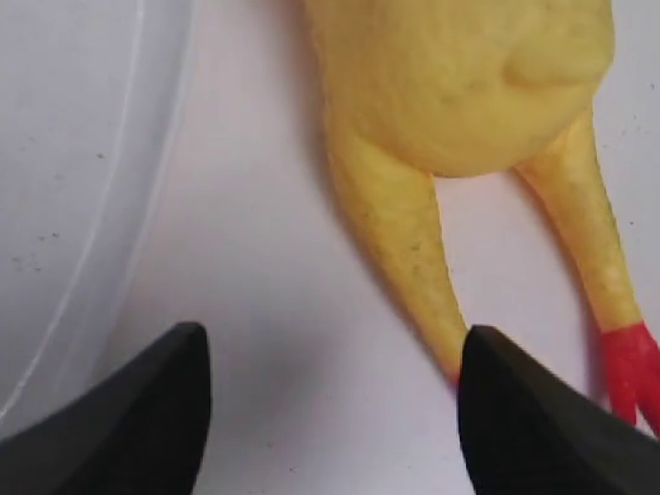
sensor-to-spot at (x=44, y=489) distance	6.2 centimeters
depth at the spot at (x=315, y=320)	18.1 centimeters
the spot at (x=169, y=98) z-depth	18.9 centimeters
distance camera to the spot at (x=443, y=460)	17.9 centimeters
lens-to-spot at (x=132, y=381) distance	9.2 centimeters
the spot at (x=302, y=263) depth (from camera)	18.4 centimeters
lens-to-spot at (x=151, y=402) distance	8.7 centimeters
